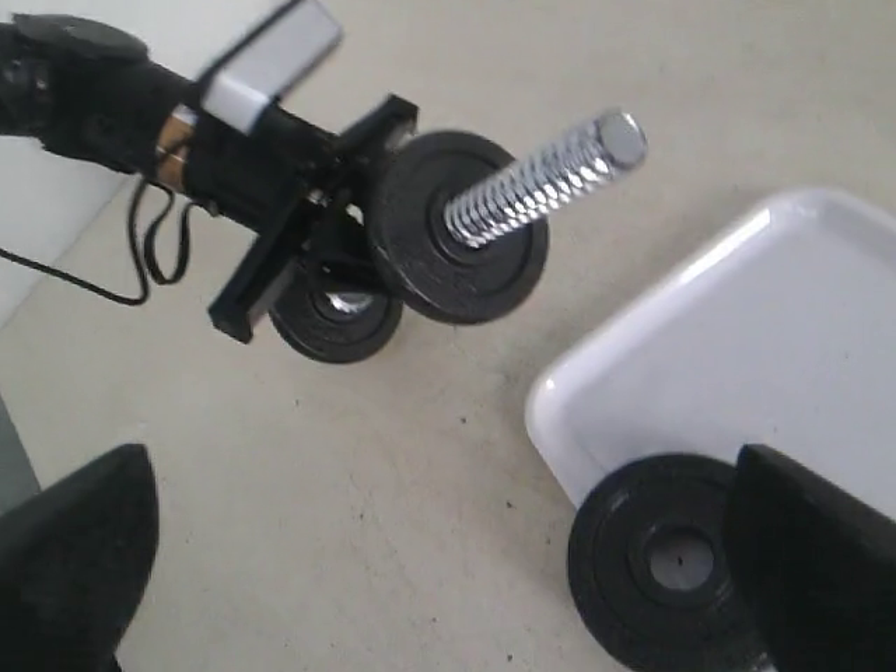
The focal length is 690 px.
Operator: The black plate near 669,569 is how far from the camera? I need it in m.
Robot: Estimated at 0.286 m.
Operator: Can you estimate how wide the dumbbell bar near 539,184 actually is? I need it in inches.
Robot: About 0.8 in, judging by the image.
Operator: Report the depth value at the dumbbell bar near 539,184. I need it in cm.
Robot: Roughly 24.8 cm.
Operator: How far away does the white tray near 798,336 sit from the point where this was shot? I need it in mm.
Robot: Roughly 324 mm from the viewpoint.
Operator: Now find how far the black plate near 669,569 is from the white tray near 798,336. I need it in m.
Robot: About 0.124 m, straight-line.
